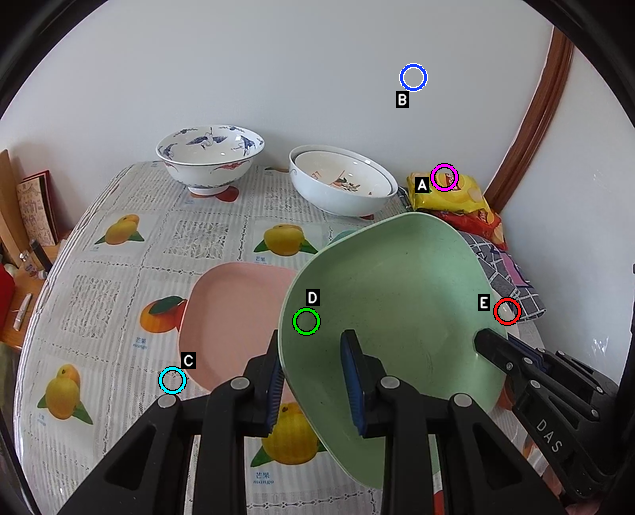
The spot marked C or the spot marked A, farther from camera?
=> The spot marked A.
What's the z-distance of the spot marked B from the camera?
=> 35.3cm.
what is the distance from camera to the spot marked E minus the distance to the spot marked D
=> 15.8cm.
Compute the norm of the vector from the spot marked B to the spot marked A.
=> 23.5cm.
